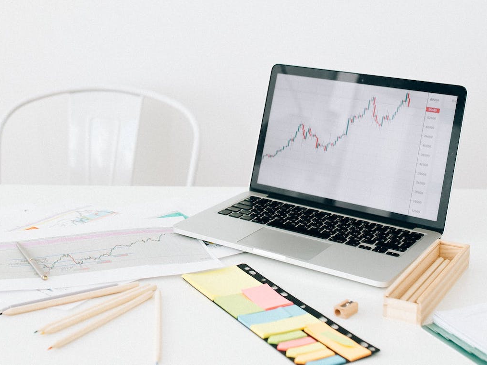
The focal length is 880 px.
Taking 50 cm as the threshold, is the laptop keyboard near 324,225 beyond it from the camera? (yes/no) yes
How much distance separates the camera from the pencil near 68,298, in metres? 0.963
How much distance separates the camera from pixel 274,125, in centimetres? 129.4
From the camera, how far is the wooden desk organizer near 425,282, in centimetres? 99.4
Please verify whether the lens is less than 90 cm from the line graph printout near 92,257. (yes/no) no
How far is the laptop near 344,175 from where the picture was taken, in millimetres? 1227
